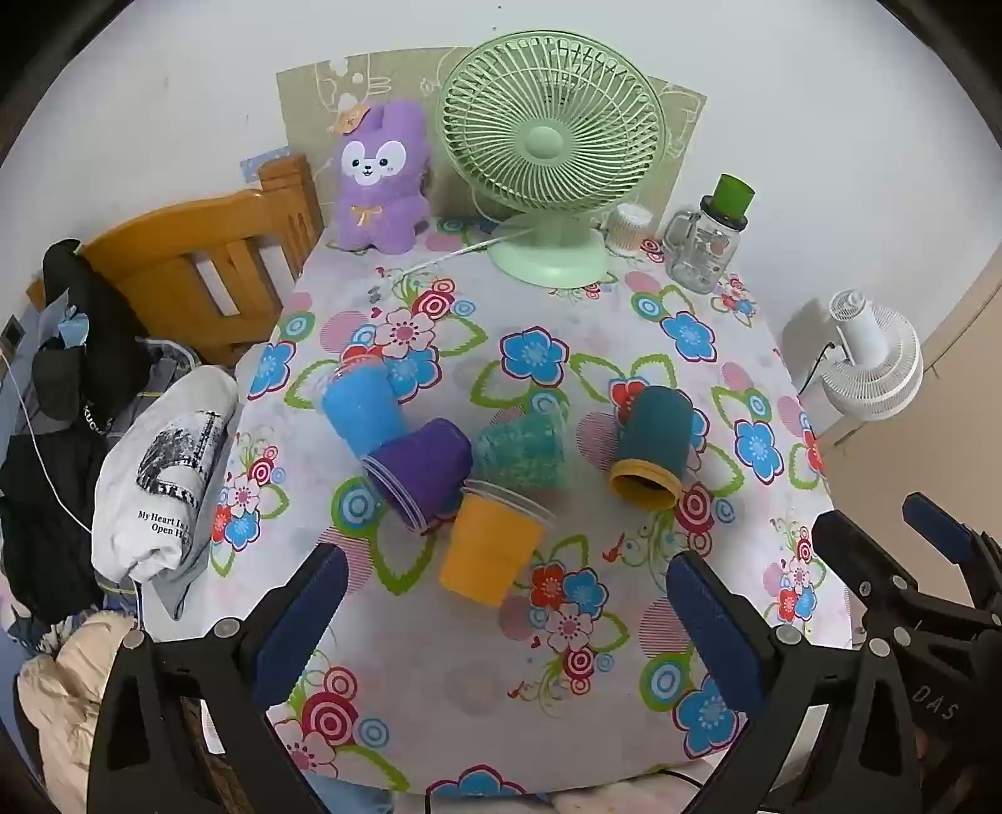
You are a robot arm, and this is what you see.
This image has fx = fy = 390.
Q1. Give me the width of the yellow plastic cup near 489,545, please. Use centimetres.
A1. Maybe 6.1 cm.

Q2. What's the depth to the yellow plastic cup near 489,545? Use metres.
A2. It's about 0.260 m away.

